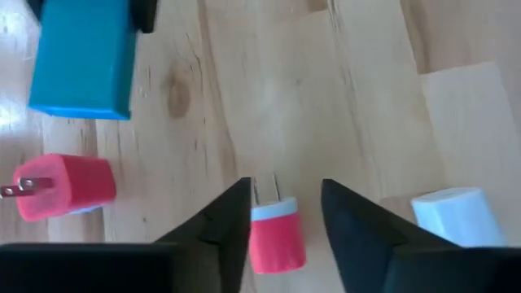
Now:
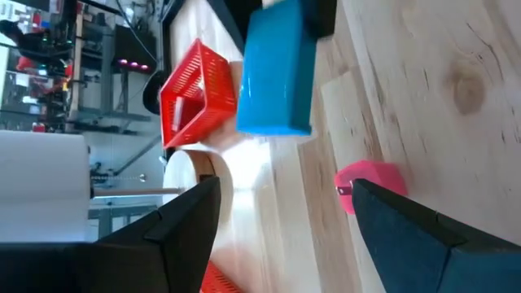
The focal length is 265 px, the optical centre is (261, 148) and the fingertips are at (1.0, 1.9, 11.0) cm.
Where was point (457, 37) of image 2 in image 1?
[178, 44]
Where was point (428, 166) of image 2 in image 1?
[138, 164]
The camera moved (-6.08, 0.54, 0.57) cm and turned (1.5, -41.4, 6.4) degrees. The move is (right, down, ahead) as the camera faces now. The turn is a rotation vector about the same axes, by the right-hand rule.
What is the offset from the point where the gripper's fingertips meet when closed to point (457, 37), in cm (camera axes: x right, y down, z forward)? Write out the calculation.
In image 1: (178, 44)
Lens distortion: small
Corrected for the turn = (178, 44) rotated by (-1.5, 41.4, -6.4) degrees = (367, 48)
Disparity in x = 367 - 457 = -90 px
Pixels from centre = 367 - 261 = 106 px
Depth = (focal length * move right - pixels from centre * move ahead) / disparity = (265 * (-6.08) - 106 * 0.57) / (-90) = (-1611.2 - 60.42) / (-90) = -1671.62 / (-90) = 18.6 cm
Right of the camera ≈ 14.0 cm
Down from the camera ≈ -7.9 cm
From the fingertips = (right, down, depth) - fingertips = (14.0, -7.9, 18.6) - (1.0, 1.9, 11.0) = (13.0, -9.8, 7.6) cm
Between the fingers? no
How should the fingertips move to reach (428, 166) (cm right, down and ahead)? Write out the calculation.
In image 1: (138, 164)
Lens distortion: small
Corrected for the turn = (138, 164) rotated by (-1.5, 41.4, -6.4) degrees = (342, 172)
Disparity in x = 342 - 428 = -86 px
Pixels from centre = 342 - 261 = 81 px
Depth = (focal length * move right - pixels from centre * move ahead) / disparity = (265 * (-6.08) - 81 * 0.57) / (-86) = (-1611.2 - 46.17) / (-86) = -1657.37 / (-86) = 19.3 cm
Right of the camera = (x - centre x) * depth / focal length = (428 - 261) * 19.3 / 265 = 12.2 cm
Down from the camera = (y - centre y) * depth / focal length = (166 - 148) * 19.3 / 265 = 1.3 cm
From the fingertips = (right, down, depth) - fingertips = (12.2, 1.3, 19.3) - (1.0, 1.9, 11.0) = (11.2, -0.6, 8.3) cm
Between the fingers? no
